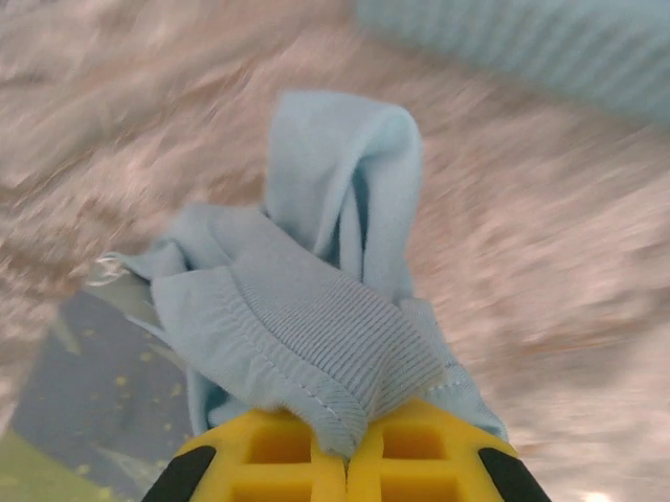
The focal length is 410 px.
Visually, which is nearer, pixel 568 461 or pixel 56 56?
pixel 568 461

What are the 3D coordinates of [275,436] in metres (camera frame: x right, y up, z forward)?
(-0.011, -0.032, 0.071)

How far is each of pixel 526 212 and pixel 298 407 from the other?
9.91 inches

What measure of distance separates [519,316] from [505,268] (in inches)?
1.27

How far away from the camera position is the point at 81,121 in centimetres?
30.0

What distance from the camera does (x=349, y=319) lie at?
0.260 ft

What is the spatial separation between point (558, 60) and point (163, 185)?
0.895 feet

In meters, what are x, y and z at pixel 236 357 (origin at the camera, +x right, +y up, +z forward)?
(-0.020, -0.020, 0.078)

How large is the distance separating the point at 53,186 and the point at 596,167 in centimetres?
38.2

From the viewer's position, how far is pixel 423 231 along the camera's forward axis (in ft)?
0.907

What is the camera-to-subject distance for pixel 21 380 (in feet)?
0.877

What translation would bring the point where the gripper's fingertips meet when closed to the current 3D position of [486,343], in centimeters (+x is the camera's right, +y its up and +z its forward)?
(9.2, -2.4, 16.9)

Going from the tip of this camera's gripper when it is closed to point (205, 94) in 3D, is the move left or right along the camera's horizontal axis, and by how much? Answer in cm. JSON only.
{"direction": "left", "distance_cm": 10.0}

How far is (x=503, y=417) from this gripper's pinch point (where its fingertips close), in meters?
0.201

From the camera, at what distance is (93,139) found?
0.973 feet

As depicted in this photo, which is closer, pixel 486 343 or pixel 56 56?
pixel 486 343

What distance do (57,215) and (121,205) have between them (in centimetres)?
4.7

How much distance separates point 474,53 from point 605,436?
261mm

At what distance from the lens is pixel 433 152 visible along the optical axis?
286 mm

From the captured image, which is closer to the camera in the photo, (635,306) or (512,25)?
(512,25)

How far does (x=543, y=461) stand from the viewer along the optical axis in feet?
0.814

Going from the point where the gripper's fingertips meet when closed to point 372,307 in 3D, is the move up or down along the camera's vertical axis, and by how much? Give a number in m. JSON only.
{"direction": "up", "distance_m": 0.024}

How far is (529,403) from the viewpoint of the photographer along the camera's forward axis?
254 millimetres

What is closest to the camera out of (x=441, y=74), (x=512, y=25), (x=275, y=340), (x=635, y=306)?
(x=275, y=340)

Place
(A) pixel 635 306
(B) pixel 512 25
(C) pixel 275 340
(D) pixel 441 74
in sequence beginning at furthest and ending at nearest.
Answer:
(D) pixel 441 74
(A) pixel 635 306
(B) pixel 512 25
(C) pixel 275 340

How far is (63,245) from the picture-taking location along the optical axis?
0.283 metres

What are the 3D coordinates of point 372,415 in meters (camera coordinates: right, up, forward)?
(0.006, -0.029, 0.072)
